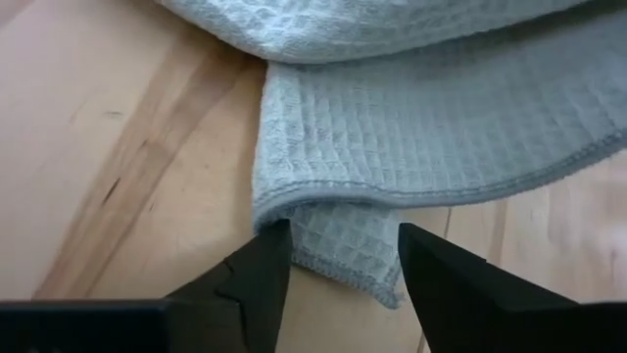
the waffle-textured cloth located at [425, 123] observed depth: 11.3 centimetres
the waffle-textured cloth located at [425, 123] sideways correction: right by 2.9 centimetres
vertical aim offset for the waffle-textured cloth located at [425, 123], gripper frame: up by 3.6 centimetres
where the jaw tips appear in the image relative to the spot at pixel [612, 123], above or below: below
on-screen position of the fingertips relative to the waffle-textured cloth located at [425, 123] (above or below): below
